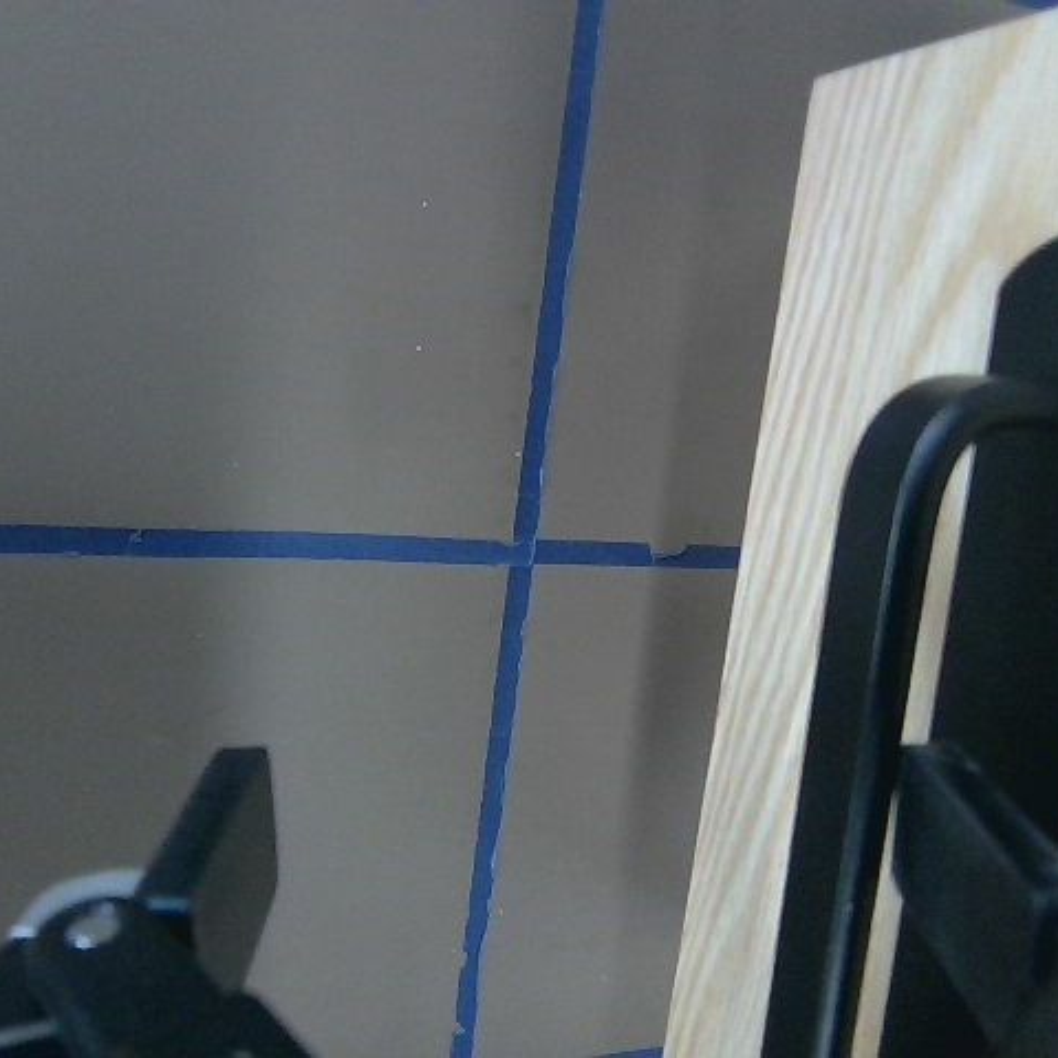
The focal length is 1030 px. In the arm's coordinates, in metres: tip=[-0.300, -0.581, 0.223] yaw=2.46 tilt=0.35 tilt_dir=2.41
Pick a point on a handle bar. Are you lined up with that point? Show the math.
Handle bar: pixel (882, 664)
Spot straight below the gripper: (341, 510)
Gap right in the image ≈ 0.032 m
Gap up in the image ≈ 0.024 m, after correcting for the viewing angle (in raw pixels, the point is below the landing spot)
Image right, in the arm's axes = (cos(yaw), sin(yaw)) = (cos(2.46), sin(2.46)) = (-0.777, 0.630)
Image up, in the arm's axes = (-sin(yaw), cos(yaw)) = (-0.630, -0.777)
Move = gap right * image right + gap up * image up = 0.032 * (-0.777, 0.630) + 0.024 * (-0.630, -0.777) = (-0.040, 0.002) m
New position = tip + move = (-0.300, -0.581) + (-0.040, 0.002) = (-0.340, -0.579) m
Distance to move = sqrt((-0.040)^2 + 0.002^2) = 0.040 m
Lined up (within 0.02 m)? 0.040 >= 0.02, so no
